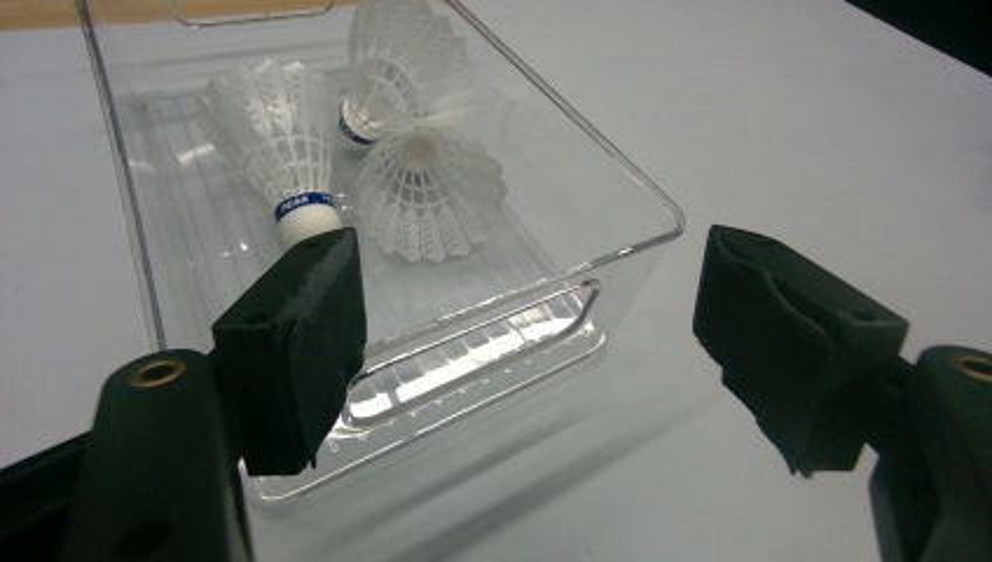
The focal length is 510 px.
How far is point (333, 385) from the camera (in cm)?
8.7
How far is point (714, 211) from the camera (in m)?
0.30
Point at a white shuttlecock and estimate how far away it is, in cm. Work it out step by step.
Pixel: (431, 190)
Opposite edges: (359, 194), (504, 194)
Apparent span = 504 - 359 = 145 px
Physical span ~ 7.2 cm
Distance = focal length * physical span / apparent span = 510 * 7.2 / 145 = 25.3 cm
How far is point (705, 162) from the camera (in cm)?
33.2
